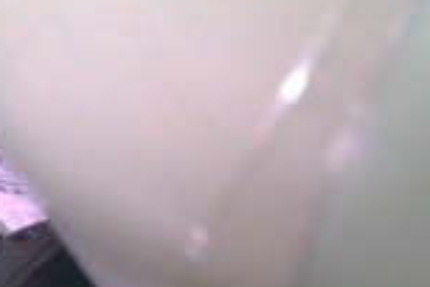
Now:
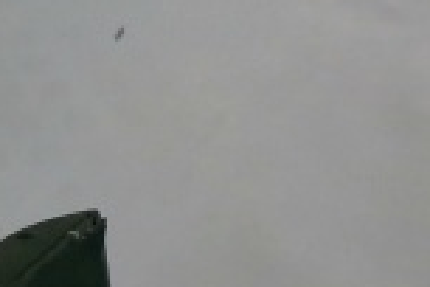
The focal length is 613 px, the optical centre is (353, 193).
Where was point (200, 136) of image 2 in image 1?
out of view
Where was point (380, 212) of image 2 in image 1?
out of view
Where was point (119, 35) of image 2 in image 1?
out of view
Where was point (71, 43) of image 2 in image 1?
out of view
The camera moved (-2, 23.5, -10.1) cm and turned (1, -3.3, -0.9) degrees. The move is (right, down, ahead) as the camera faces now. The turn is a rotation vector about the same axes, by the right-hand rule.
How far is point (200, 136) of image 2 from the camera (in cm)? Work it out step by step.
In image 1: out of view, so can't triangulate
Depth by eye ≈ 20.4 cm
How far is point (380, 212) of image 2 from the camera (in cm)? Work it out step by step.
In image 1: out of view, so can't triangulate
Depth by eye ≈ 18.6 cm
